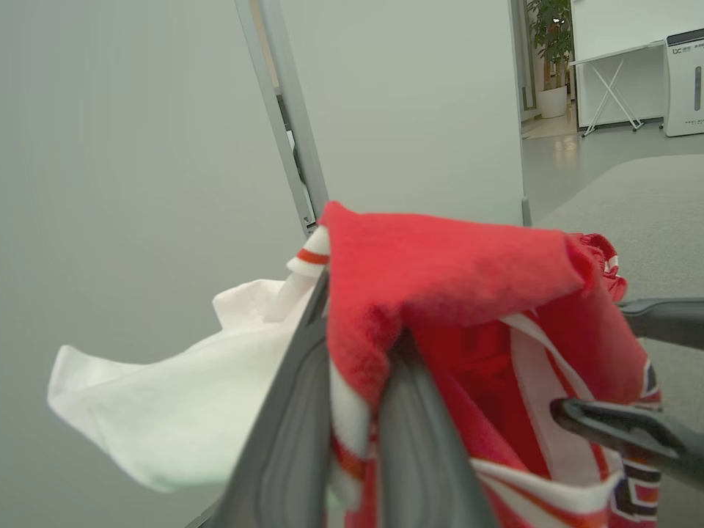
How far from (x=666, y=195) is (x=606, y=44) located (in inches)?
127.82

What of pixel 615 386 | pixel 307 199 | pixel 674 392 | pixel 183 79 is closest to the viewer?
pixel 615 386

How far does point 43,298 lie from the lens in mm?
452

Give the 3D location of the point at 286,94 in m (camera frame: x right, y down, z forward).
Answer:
(-0.123, -0.321, 0.663)

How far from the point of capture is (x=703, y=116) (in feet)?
7.93

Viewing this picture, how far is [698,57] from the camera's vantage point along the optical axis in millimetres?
2278

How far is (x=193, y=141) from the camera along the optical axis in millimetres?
560

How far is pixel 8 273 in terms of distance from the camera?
1.391ft

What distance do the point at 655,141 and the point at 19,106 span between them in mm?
3597

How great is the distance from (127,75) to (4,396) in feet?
1.51

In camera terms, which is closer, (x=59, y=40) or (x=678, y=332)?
(x=678, y=332)

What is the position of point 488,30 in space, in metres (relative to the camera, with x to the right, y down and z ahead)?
(0.429, -0.731, 1.095)

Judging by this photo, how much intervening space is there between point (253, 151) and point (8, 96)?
0.34 m

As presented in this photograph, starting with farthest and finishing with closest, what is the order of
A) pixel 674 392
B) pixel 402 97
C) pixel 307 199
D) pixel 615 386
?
pixel 402 97 > pixel 307 199 > pixel 674 392 > pixel 615 386

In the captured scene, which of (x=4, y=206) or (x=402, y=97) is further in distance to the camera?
(x=402, y=97)

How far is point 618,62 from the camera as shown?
3040 millimetres

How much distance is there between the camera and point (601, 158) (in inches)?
103.47

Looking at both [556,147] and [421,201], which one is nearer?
[421,201]

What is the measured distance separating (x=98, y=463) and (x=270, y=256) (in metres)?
0.42

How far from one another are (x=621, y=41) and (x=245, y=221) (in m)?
3.79

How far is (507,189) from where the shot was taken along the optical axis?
50.53 inches

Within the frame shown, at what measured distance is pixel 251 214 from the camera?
2.117 ft

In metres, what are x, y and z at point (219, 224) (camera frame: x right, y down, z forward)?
(-0.225, -0.067, 0.607)
